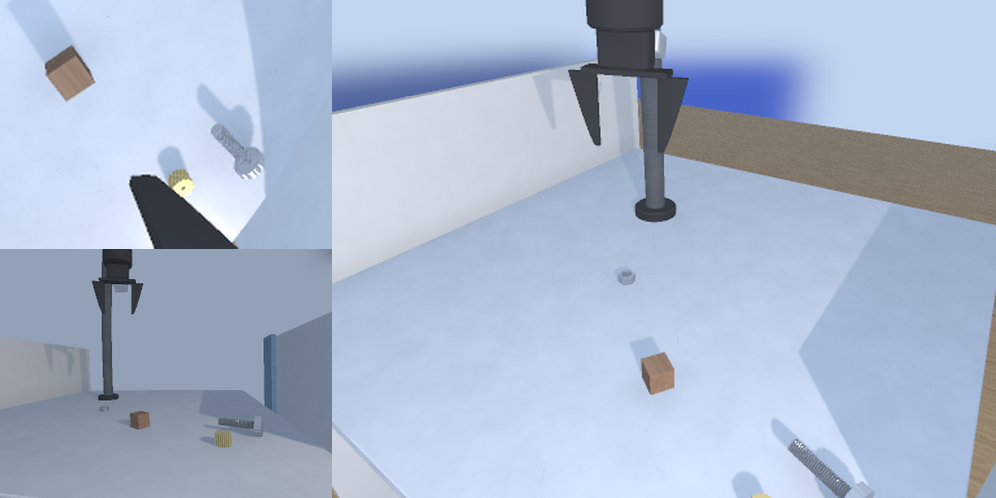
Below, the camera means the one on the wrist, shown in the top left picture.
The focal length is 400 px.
Input: Which of the spot at pixel (x=120, y=88) and the block at (x=68, y=73) is the camera farther from?
Output: The spot at pixel (x=120, y=88)
Input: Judging from the image, how far is the bolt at (x=247, y=158) from the block at (x=68, y=73)? A rough figure will do.
Output: 25 centimeters
Input: How far does the camera sit from the bolt at (x=247, y=158)? A rough figure will do.
Output: 48 centimeters
Input: Range to the gear at (x=180, y=182)? A rough figure will do.
Output: 47 centimeters
Input: If I'm looking through this camera, how far away is the spot at pixel (x=329, y=147)? A rough figure will do.
Output: 69 centimeters
Input: I need the actual distance from the gear at (x=180, y=182) to the spot at pixel (x=120, y=88), not the on-screen one. A rough figure will do.
Output: 14 centimeters
